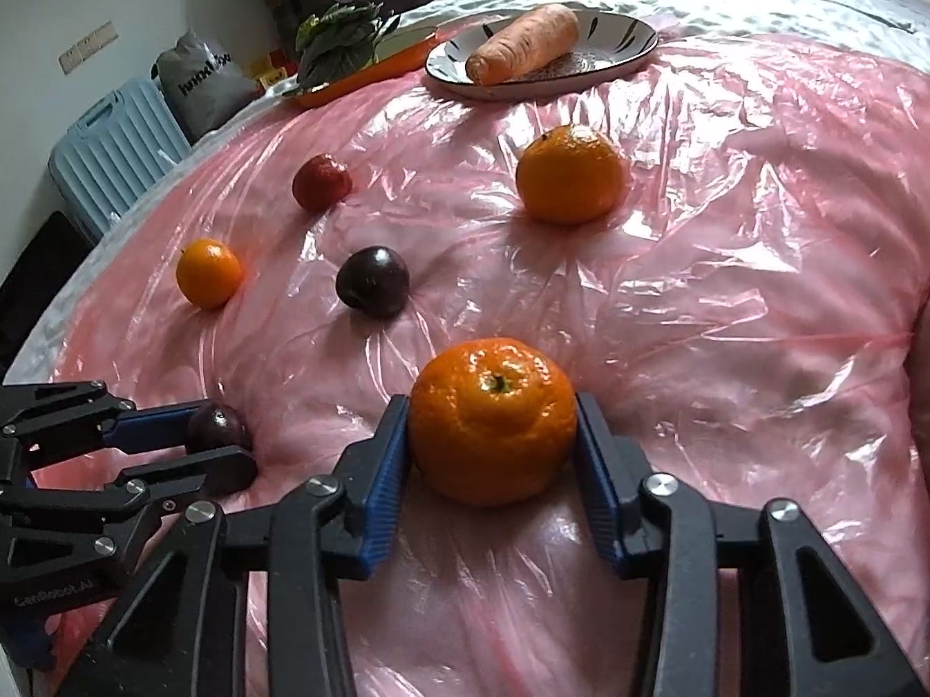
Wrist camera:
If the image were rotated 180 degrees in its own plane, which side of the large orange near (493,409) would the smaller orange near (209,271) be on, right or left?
right
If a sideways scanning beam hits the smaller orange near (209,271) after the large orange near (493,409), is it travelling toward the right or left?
left
